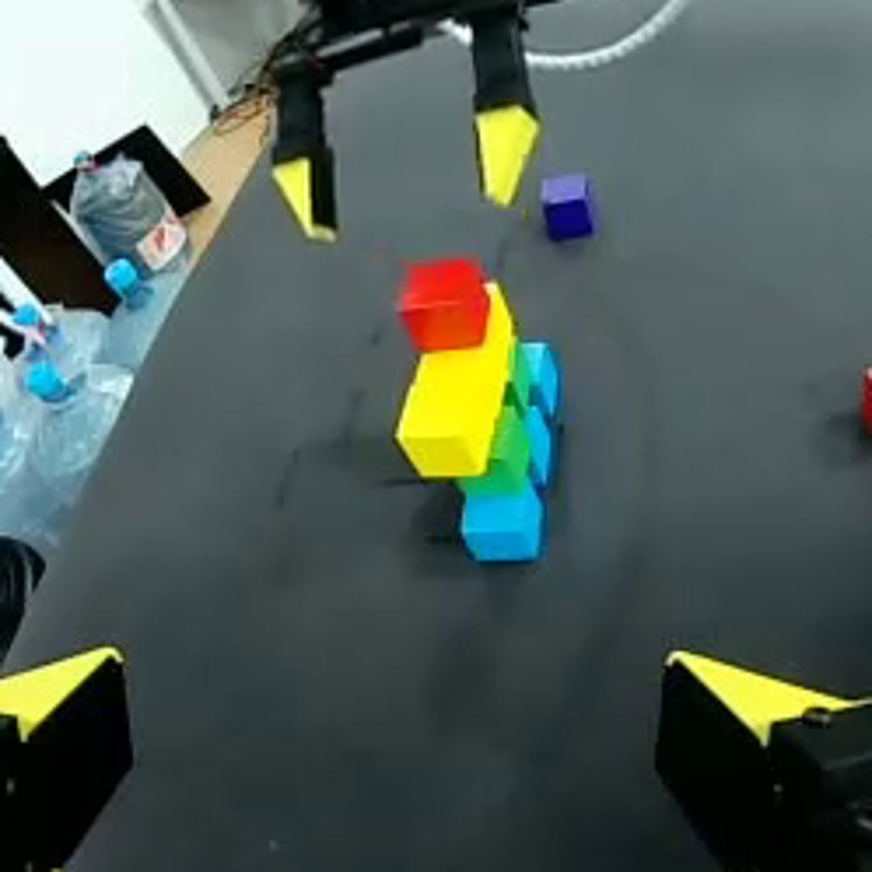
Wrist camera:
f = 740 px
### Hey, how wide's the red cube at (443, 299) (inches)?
1.5in.

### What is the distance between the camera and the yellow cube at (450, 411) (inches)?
12.1in.

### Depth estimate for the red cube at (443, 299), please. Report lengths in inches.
12.2in.

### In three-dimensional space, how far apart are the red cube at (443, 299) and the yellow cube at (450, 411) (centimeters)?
4.7cm.

